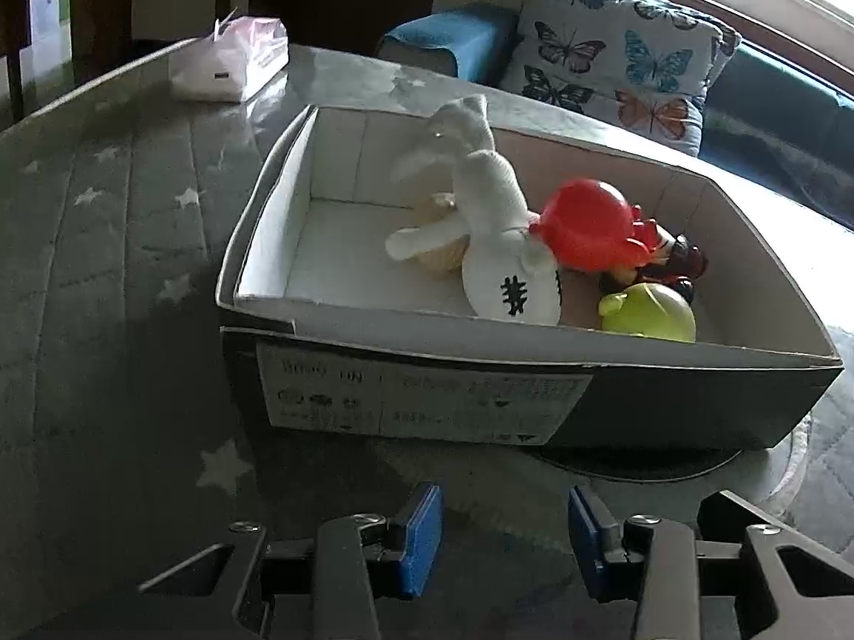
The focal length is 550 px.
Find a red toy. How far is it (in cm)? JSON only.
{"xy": [591, 220], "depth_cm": 26.7}
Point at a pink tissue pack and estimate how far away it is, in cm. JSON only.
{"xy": [231, 60], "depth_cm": 40.5}
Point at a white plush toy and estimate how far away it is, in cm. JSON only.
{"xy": [495, 237], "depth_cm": 26.2}
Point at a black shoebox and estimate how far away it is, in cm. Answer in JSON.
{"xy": [428, 386], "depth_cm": 19.6}
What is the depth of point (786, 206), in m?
0.556
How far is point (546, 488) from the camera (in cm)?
23.6
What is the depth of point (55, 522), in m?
0.161
